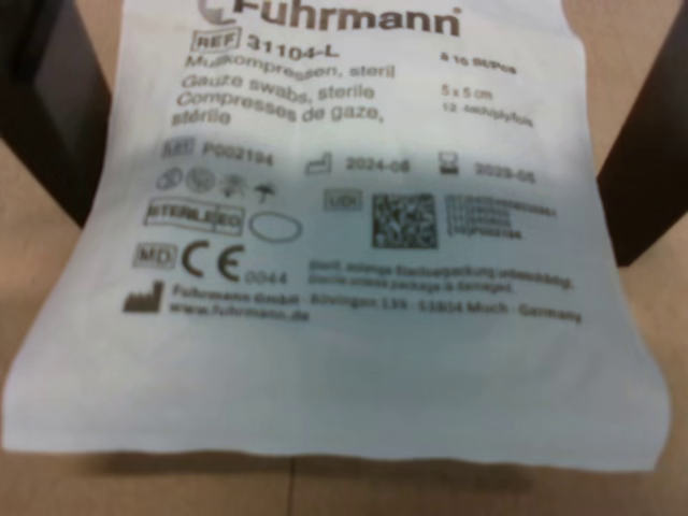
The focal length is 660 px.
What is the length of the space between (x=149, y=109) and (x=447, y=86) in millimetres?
46

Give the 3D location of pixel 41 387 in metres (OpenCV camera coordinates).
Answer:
(-0.036, 0.015, 0.078)

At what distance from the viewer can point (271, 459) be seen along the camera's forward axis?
94mm

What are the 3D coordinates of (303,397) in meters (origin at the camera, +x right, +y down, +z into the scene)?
(-0.005, 0.017, 0.081)

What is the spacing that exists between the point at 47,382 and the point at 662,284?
0.315 feet

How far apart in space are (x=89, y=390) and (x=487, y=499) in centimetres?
5.4

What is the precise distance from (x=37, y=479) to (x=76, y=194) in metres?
0.042

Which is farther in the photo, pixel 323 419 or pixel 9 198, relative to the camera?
pixel 9 198

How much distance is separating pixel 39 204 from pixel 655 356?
0.351 feet

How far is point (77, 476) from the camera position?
91 mm

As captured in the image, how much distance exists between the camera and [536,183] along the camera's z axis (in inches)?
3.85

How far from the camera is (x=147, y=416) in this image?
0.258ft

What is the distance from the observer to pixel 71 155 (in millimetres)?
96

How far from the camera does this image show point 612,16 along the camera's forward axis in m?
0.160

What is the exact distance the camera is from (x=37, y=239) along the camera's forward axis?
0.375ft

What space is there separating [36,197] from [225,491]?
0.212 feet

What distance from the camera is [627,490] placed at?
9.3 centimetres

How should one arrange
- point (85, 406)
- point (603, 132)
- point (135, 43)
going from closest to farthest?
point (85, 406), point (135, 43), point (603, 132)

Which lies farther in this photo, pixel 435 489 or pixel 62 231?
pixel 62 231

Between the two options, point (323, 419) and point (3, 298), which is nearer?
point (323, 419)

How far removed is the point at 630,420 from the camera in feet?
0.268

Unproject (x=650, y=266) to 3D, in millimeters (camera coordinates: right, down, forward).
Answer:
(53, 2, 116)

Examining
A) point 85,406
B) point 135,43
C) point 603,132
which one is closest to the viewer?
point 85,406
